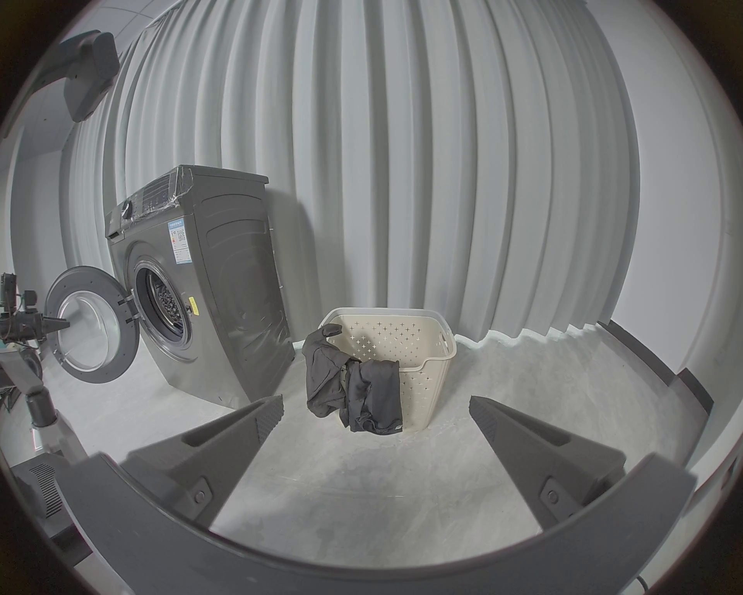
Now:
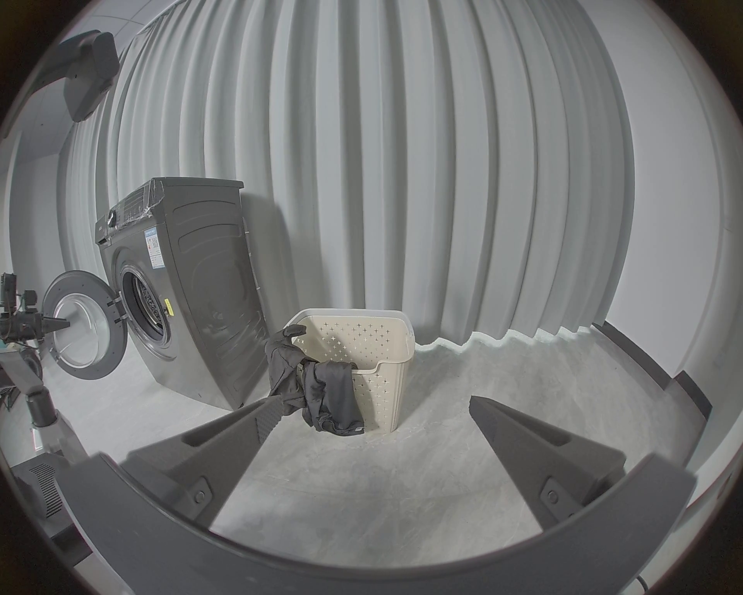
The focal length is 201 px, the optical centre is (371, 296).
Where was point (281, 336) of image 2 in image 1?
[320, 336]
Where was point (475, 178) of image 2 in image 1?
[497, 182]
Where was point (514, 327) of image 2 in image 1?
[528, 326]
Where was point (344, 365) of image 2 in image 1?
[391, 363]
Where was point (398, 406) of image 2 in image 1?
[434, 403]
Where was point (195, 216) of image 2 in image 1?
[223, 209]
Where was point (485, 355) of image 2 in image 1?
[503, 353]
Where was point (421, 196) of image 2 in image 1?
[446, 198]
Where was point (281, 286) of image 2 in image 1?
[302, 285]
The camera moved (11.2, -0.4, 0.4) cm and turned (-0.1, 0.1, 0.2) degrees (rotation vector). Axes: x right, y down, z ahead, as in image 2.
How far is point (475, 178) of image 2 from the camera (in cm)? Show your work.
Match in image 1: (497, 182)
Lens distortion: too large to triangulate
Estimated depth ≈ 72.3 cm
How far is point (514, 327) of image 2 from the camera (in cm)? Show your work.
Match in image 1: (528, 326)
Lens distortion: too large to triangulate
Estimated depth ≈ 103.1 cm
